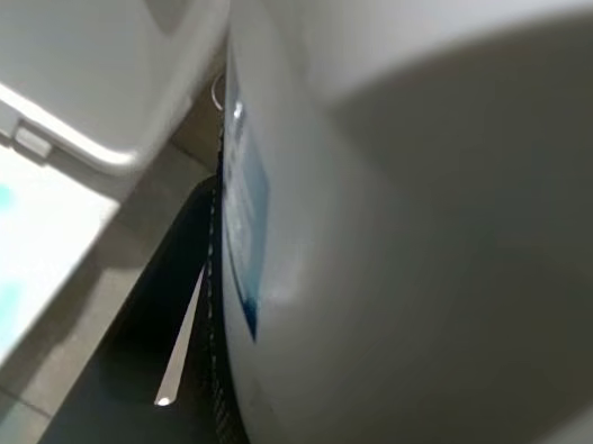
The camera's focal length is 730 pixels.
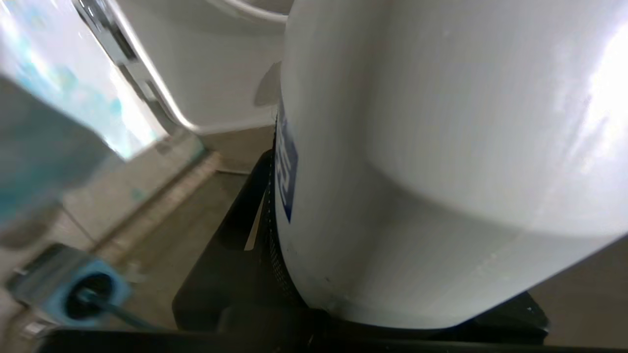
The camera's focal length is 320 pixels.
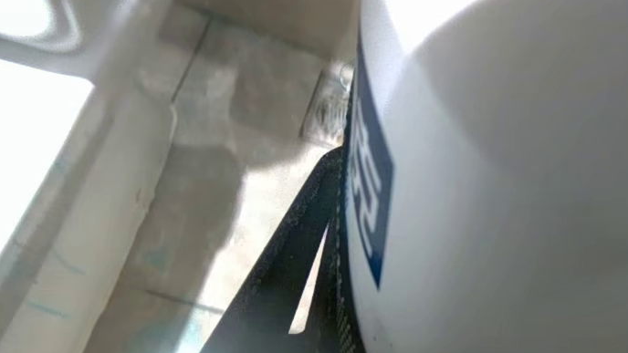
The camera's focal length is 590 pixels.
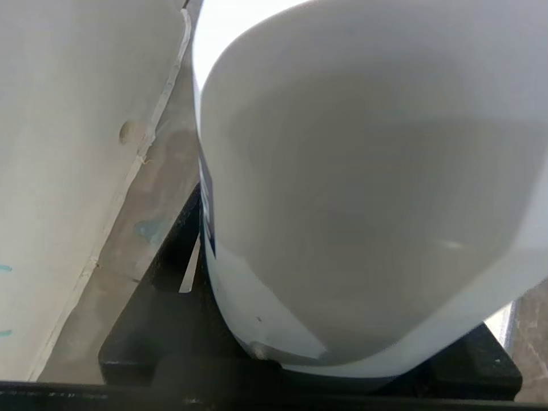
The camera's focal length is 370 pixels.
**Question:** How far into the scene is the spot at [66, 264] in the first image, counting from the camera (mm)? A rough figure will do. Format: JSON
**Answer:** {"result_mm": 395}

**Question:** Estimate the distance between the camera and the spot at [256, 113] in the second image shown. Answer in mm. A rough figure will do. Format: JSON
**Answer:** {"result_mm": 297}

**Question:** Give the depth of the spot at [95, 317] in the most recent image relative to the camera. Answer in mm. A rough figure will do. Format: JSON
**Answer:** {"result_mm": 264}

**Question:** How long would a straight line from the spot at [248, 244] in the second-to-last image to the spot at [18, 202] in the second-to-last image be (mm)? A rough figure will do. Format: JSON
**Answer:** {"result_mm": 440}

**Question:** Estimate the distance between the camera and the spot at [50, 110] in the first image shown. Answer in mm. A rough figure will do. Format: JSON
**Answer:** {"result_mm": 370}

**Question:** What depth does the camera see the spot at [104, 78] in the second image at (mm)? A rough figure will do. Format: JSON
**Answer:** {"result_mm": 299}

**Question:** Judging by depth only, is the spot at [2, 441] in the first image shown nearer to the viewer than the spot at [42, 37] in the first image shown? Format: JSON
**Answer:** {"result": false}

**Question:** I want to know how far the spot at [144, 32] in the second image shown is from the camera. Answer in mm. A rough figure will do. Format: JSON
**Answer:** {"result_mm": 270}

